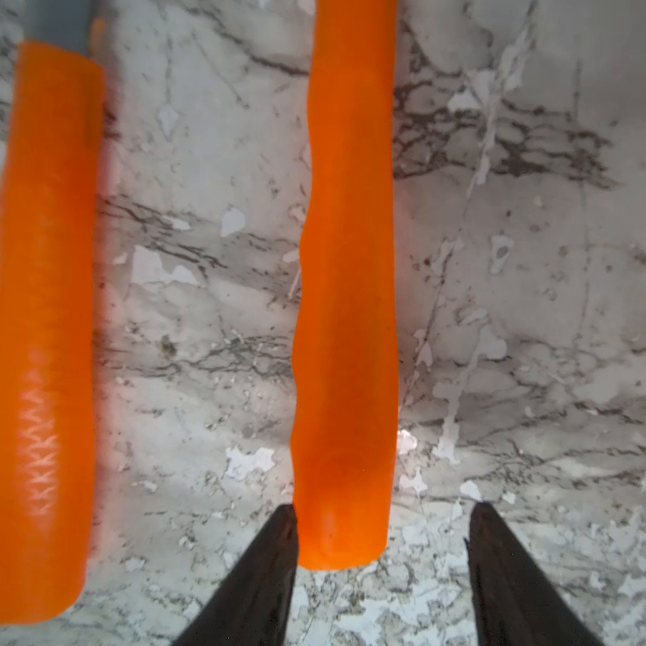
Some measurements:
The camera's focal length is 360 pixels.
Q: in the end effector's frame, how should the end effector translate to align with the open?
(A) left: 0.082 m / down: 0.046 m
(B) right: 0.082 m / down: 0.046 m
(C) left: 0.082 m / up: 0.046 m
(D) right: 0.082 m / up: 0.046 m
(C) left: 0.082 m / up: 0.046 m
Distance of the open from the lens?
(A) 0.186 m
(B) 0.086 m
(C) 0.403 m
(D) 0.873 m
(B) 0.086 m
